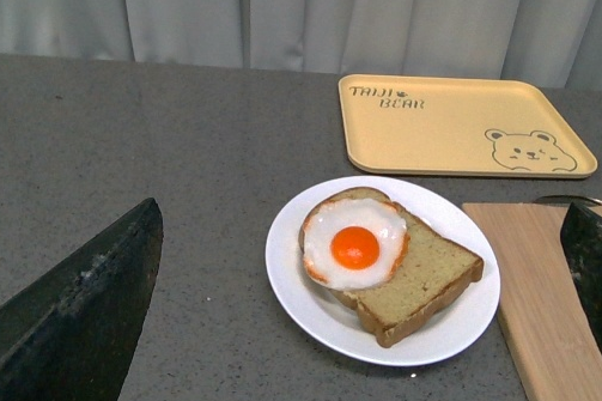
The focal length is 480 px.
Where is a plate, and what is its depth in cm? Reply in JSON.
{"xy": [454, 328], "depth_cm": 36.3}
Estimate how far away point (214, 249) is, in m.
0.443
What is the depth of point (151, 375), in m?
0.341
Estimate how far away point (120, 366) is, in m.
0.083
